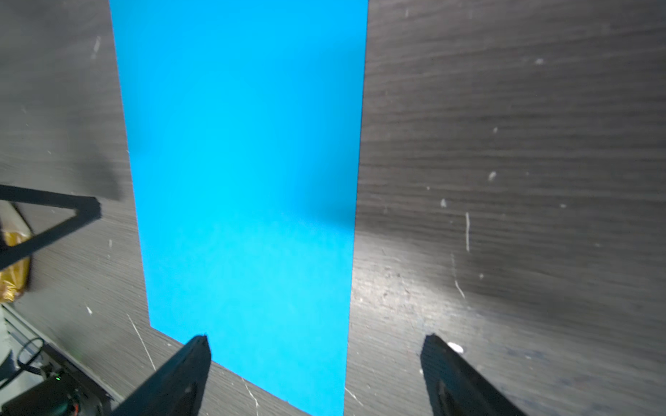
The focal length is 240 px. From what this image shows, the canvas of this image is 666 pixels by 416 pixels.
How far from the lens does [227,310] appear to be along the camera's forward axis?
187 millimetres

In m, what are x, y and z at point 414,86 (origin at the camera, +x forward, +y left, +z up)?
(0.113, -0.037, 0.051)

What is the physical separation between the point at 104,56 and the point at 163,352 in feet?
0.859

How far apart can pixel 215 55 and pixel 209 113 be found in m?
0.034

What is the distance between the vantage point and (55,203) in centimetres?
18.1

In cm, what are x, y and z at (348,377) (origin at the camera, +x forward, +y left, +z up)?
(15.5, -0.9, -10.1)

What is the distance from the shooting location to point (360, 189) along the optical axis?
13.0 cm

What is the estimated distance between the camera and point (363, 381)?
0.151 meters

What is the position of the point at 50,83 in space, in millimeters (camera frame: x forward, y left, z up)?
(237, 295, 122)

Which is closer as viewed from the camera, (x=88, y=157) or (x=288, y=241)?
(x=288, y=241)

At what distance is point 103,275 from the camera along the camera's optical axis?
263 millimetres

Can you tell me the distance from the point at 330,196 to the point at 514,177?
0.275 feet

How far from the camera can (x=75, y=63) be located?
0.698 ft

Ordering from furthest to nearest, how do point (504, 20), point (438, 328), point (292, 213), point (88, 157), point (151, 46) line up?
point (88, 157)
point (151, 46)
point (292, 213)
point (438, 328)
point (504, 20)

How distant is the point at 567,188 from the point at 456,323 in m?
0.072

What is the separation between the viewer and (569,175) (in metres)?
0.098

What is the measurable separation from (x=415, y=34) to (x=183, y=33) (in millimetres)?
149

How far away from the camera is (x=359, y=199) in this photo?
0.132 m

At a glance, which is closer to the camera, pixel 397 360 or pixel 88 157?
pixel 397 360

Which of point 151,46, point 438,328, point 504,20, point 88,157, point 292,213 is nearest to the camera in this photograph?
point 504,20

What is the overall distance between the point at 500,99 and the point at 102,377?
20.39 inches

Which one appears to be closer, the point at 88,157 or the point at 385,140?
the point at 385,140

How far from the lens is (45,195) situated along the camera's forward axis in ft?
0.579
